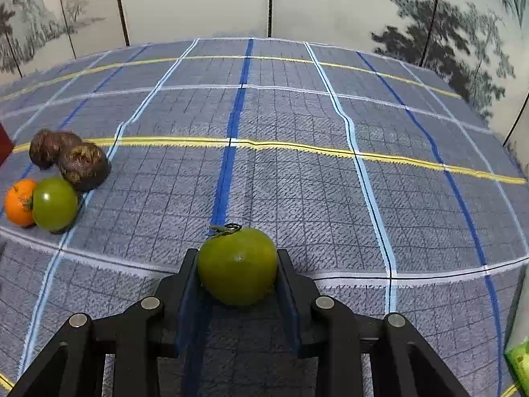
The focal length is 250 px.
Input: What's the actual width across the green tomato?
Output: About 1.4 in.
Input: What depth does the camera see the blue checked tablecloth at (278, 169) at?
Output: About 6.8 in.
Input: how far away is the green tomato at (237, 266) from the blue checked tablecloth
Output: About 3.7 in.
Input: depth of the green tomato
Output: About 3.8 in.
